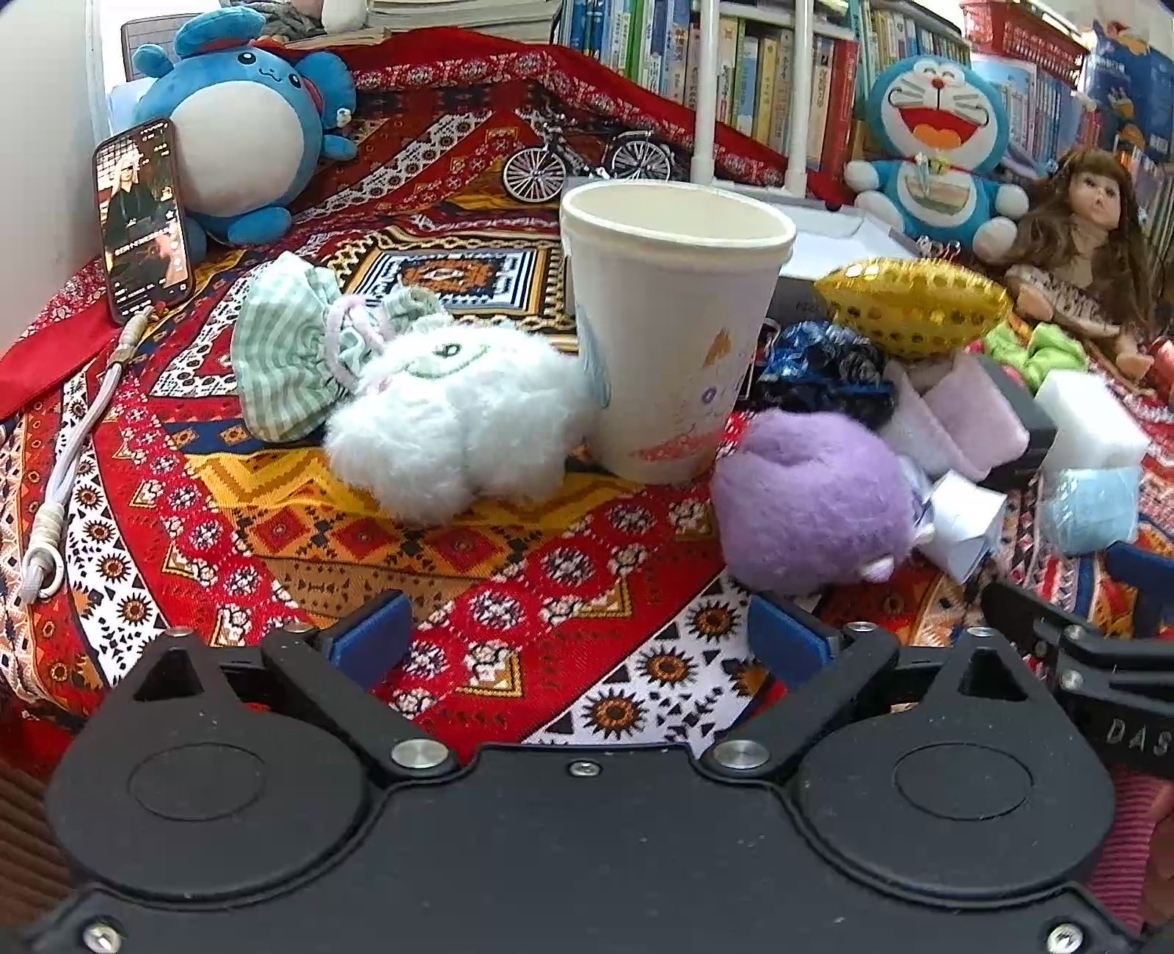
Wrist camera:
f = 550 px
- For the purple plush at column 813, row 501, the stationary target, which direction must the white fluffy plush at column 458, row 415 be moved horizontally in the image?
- Right.
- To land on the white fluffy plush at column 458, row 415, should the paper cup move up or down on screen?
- Down.
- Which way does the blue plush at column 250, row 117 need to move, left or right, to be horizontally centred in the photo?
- Right.
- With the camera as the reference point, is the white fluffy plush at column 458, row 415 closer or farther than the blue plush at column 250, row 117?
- Closer.
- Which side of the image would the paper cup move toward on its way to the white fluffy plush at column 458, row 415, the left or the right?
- Left.
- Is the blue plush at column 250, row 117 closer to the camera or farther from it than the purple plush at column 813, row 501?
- Farther.
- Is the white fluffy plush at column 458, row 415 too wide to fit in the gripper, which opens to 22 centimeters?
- No.
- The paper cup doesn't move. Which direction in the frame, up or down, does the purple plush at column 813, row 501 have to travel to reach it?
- Up.
